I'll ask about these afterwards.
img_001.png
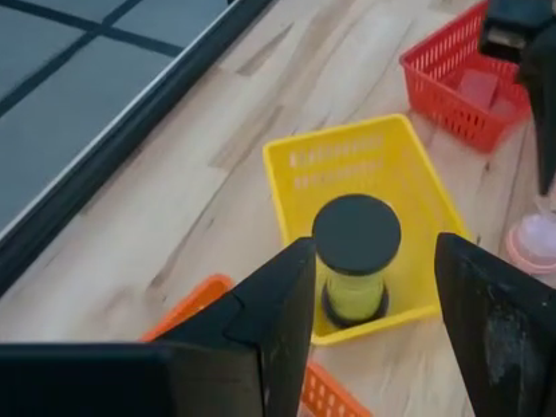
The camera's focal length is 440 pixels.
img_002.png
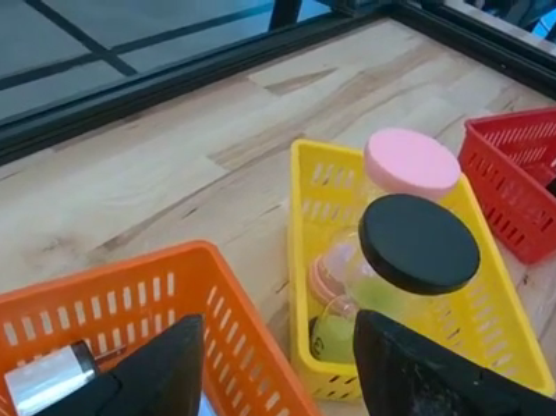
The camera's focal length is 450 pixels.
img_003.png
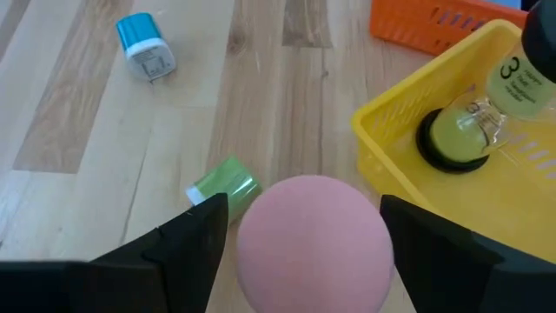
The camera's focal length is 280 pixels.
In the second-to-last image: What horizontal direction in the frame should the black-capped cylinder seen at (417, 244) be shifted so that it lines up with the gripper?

Left

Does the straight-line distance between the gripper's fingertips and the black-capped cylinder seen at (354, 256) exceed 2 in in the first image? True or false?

True

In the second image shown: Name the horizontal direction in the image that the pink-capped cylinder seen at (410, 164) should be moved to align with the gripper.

Left

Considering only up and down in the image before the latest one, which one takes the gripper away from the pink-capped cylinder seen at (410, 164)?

Down

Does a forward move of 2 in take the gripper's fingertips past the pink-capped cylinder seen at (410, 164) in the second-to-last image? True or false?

False

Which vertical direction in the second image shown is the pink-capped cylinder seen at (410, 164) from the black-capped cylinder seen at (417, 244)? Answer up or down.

Up

